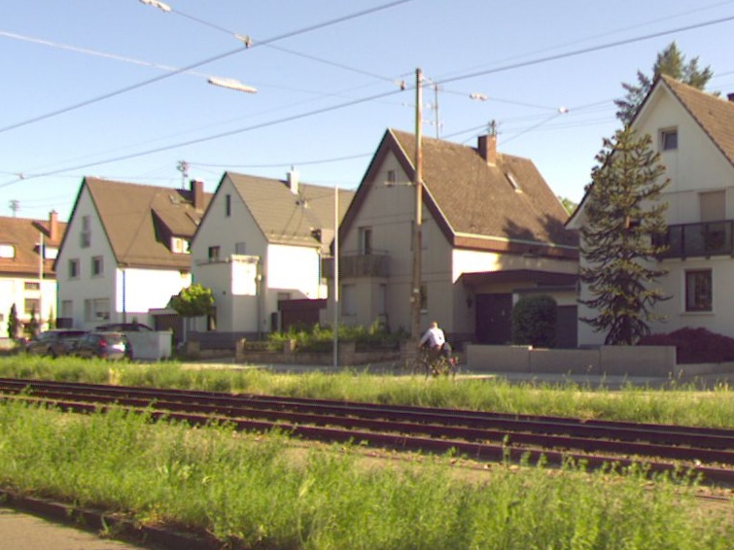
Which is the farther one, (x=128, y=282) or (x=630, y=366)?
(x=128, y=282)

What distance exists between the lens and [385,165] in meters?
45.9

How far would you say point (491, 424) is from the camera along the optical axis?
657 inches

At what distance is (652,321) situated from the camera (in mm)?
34245

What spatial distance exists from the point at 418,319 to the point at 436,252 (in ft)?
25.0

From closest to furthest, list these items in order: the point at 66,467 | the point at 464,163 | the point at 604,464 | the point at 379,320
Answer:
the point at 66,467
the point at 604,464
the point at 379,320
the point at 464,163

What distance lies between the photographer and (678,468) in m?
11.1

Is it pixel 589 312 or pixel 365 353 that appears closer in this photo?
pixel 589 312

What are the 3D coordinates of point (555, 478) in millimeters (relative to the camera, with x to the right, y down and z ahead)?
(2108, 2208, 10565)

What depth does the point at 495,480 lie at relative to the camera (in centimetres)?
1077

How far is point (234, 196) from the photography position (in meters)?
56.1

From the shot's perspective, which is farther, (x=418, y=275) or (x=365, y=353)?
(x=365, y=353)

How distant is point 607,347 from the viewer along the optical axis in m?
31.9

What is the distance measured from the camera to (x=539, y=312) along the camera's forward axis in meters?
33.9

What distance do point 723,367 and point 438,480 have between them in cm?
2027

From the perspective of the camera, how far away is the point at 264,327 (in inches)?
2087

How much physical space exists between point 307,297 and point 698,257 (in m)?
26.3

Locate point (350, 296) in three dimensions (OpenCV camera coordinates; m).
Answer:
(-0.65, 1.01, 45.99)

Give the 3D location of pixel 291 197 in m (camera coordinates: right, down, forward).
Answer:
(-4.25, -4.38, 58.58)

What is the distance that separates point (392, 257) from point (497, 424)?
28871 millimetres

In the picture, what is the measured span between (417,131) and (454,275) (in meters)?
8.06

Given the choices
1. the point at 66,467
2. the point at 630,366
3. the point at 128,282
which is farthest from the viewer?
the point at 128,282

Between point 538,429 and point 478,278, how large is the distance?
27713mm
